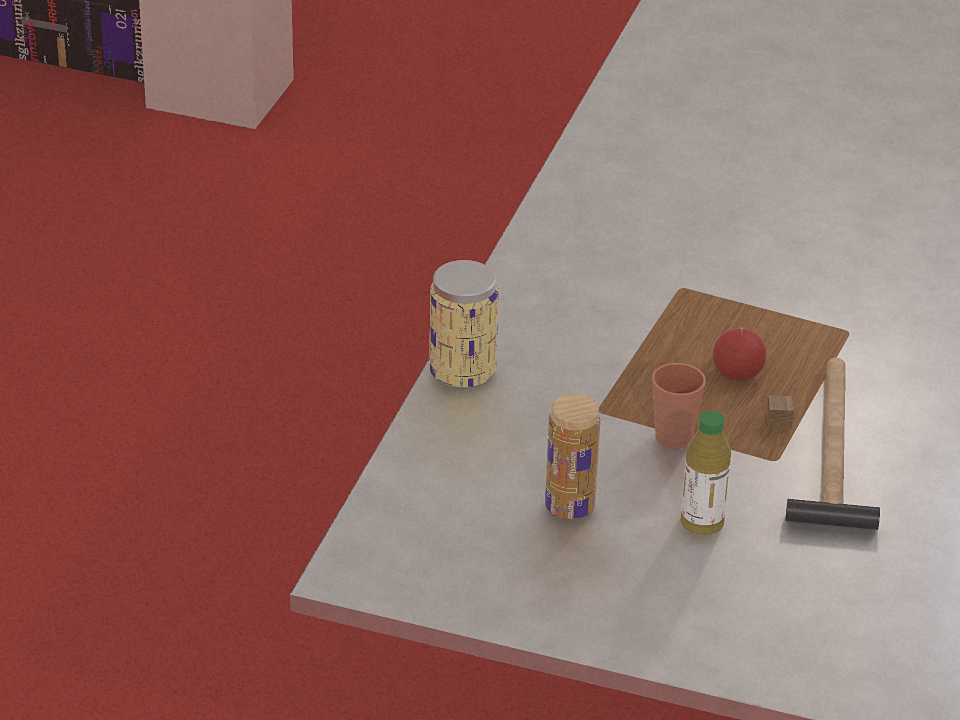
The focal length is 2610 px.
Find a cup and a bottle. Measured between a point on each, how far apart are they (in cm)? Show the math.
Cup: at (676, 403), depth ≈ 318.1 cm
Bottle: at (706, 476), depth ≈ 304.8 cm
Difference in the image plane ≈ 8.7 cm
Depth difference = 318.1 − 304.8 = 13.3 cm
Straight-line distance = √(difference in the image plane² + depth difference²) = √(8.7² + 13.3²) = 15.9 cm
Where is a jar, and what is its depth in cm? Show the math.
Location: (572, 456)
Edges: (569, 518), (575, 394)
Span in pixels = √((575 − 569)² + (518 − 394)²) = 124 px
True span ≈ 15.5 cm
Distance from the camera = focal length × true span ÷ span in pixels = 2610 × 15.5 ÷ 124 = 326.2 cm
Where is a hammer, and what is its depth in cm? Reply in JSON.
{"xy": [833, 466], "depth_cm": 317.0}
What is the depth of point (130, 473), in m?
4.32
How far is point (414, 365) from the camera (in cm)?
457.5
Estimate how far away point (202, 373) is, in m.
4.54
